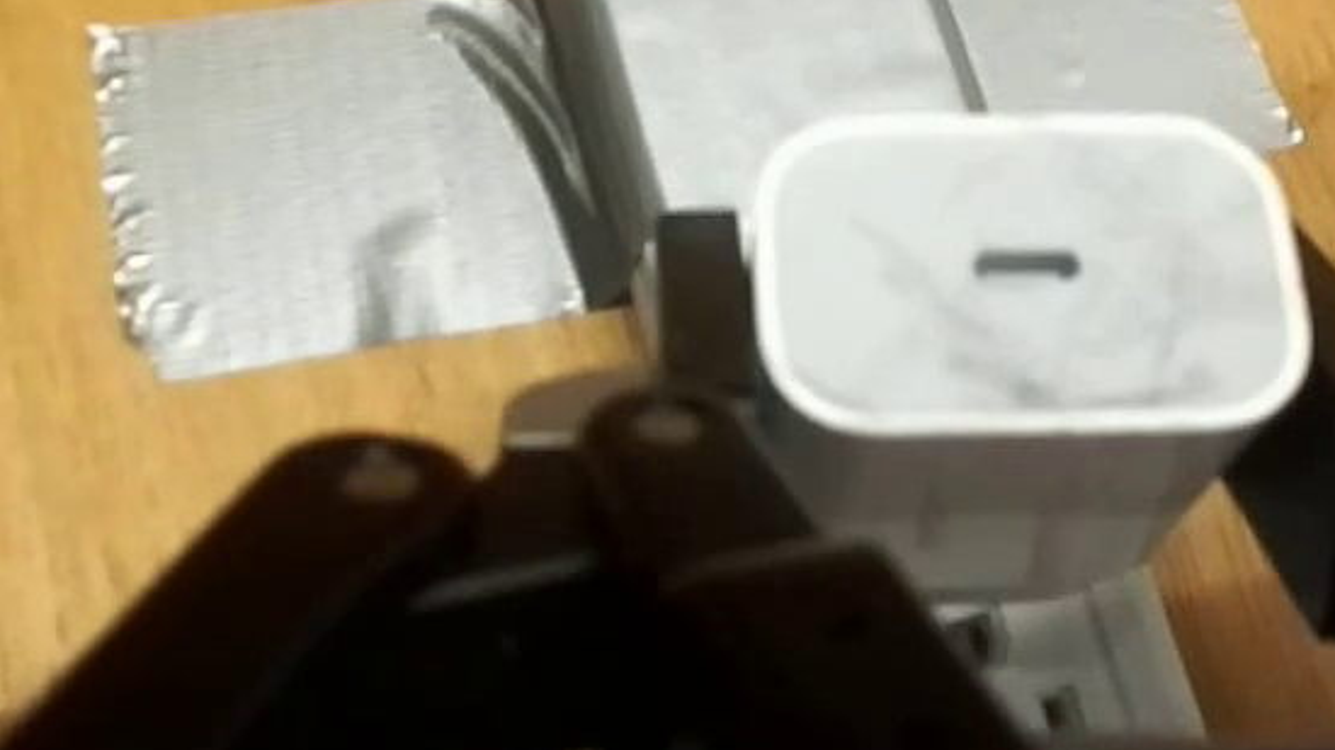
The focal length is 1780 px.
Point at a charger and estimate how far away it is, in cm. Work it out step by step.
Location: (1032, 360)
Edge pixels: (754, 367), (1311, 336)
Size in the image = sqrt((1311 - 754)**2 + (367 - 336)**2) = 558 px
Real size ~ 4.4 cm
Depth = focal length * real size / size in the image = 1780 * 4.4 / 558 = 14.0 cm
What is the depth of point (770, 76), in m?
0.21
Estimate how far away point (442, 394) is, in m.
0.22
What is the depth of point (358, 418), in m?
0.22
